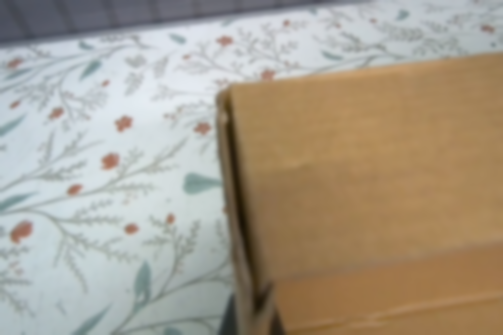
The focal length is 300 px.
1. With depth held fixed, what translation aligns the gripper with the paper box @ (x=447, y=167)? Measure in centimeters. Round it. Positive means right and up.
(4, 6)
